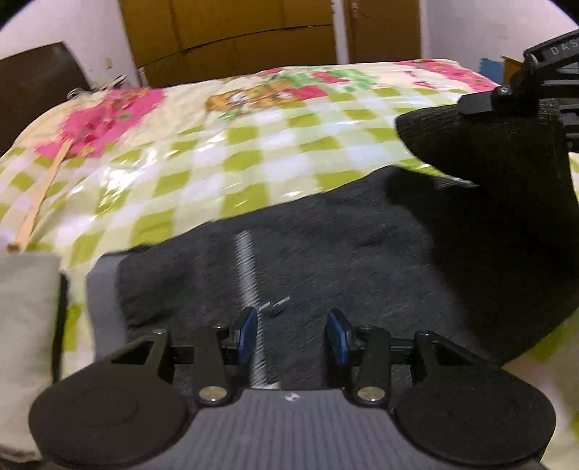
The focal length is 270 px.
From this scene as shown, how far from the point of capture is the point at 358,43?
214.0cm

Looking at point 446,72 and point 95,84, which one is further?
point 95,84

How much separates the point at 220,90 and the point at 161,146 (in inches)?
19.08

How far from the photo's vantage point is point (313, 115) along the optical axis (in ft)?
1.493

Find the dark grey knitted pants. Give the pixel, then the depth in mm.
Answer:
(325, 246), 185 mm

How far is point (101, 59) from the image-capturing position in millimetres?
1130

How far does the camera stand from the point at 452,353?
3.04 inches

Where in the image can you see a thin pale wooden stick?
[39,191]

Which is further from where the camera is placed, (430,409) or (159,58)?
(159,58)

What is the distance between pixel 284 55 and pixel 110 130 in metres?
1.766

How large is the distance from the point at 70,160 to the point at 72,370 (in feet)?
1.821

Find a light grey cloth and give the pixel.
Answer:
[25, 325]

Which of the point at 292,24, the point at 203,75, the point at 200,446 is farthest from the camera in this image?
the point at 203,75

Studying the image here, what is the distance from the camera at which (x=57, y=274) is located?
21.4 cm

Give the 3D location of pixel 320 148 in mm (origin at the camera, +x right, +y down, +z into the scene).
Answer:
(44, -146, 356)

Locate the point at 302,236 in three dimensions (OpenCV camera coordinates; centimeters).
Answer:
(1.0, -1.2, 18.9)

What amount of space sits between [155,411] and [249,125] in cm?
49.6

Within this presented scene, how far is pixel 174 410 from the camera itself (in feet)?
0.169

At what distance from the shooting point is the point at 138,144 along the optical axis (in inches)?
20.09

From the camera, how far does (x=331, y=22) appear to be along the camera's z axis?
159.3cm
